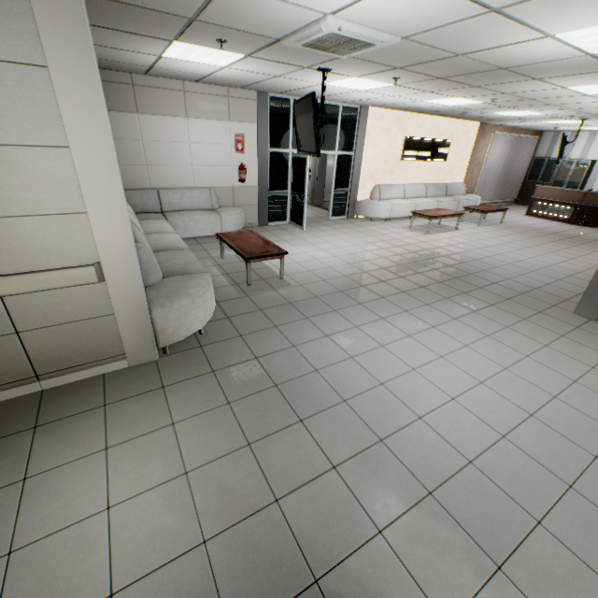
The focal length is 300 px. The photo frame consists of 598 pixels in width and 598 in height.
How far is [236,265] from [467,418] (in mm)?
4578

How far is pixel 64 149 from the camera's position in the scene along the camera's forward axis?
2254 millimetres

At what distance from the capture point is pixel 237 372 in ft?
10.6

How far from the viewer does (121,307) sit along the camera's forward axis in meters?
2.92

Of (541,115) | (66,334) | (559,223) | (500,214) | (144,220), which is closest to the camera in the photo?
(66,334)

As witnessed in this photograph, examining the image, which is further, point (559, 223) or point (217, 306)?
point (559, 223)

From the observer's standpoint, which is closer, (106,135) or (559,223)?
(106,135)

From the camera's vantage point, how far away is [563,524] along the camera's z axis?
6.71 ft

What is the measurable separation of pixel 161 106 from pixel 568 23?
22.3ft

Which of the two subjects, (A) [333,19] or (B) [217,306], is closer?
(A) [333,19]

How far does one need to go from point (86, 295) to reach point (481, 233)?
34.1ft

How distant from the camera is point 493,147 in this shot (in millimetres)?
12539

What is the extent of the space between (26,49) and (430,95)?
23.4 feet

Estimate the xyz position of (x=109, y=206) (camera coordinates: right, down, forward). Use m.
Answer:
(-1.60, -0.78, 2.52)

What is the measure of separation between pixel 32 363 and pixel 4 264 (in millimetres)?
961

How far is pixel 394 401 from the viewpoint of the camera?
2.97m

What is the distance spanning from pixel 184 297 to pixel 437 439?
2.89 meters

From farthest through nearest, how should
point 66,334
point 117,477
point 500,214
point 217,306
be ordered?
point 500,214
point 217,306
point 66,334
point 117,477

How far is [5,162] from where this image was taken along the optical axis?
2125 mm

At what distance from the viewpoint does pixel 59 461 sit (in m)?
2.26

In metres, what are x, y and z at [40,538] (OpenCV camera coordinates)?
(-1.58, 1.47, 1.83)

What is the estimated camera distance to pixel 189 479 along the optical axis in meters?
2.19

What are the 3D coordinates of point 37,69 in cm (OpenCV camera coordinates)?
(-177, -155, 202)
